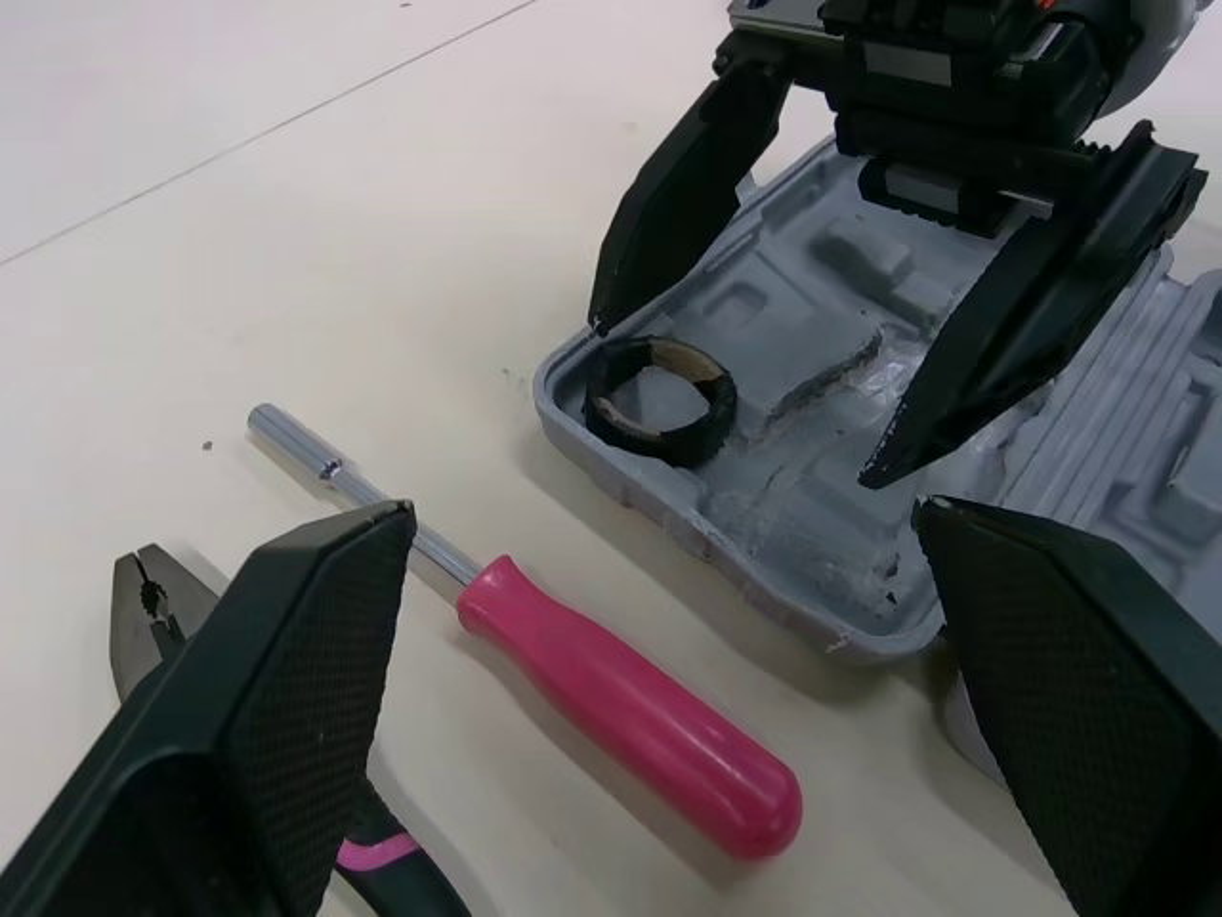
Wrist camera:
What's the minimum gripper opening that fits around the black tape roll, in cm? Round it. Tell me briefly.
That'd be about 4 centimetres.
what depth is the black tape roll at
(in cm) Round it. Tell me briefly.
The depth is 20 centimetres.
